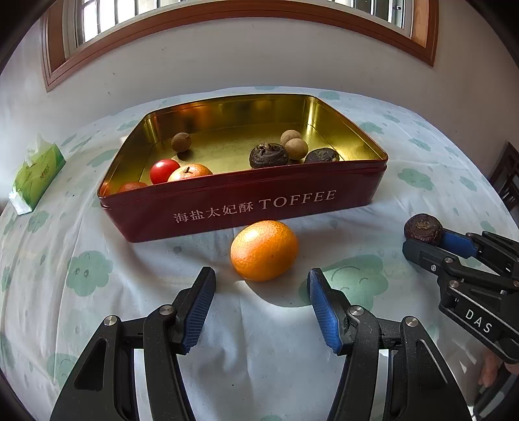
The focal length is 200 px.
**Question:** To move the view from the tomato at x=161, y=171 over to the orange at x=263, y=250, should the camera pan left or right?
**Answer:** Right.

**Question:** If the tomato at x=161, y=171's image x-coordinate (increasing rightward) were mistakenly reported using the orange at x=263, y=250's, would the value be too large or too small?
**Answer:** Too large.

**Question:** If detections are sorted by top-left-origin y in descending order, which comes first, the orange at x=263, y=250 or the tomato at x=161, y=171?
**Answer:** The orange.

